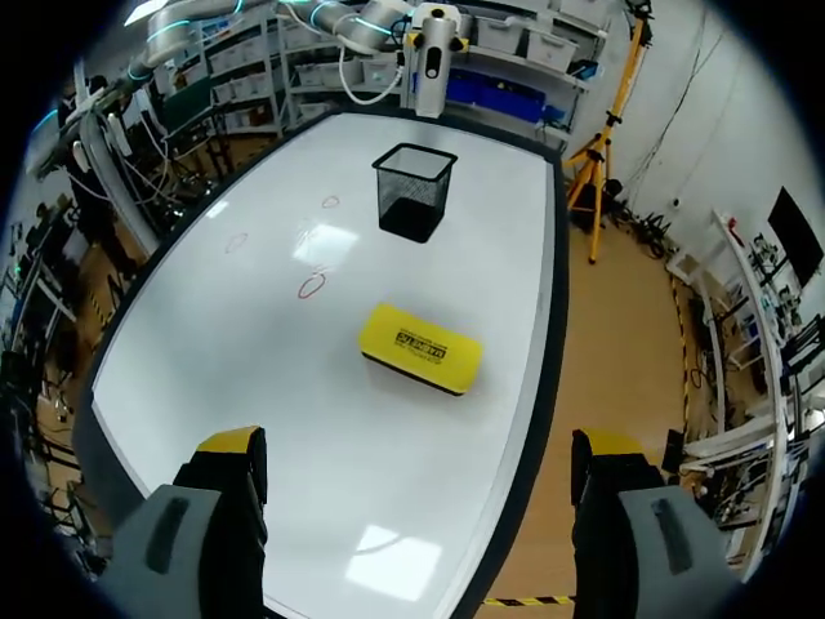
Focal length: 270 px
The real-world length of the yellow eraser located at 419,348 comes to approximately 4.3 inches.
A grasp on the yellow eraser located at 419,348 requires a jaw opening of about 2.0 inches.
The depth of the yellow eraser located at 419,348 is 9.4 inches.
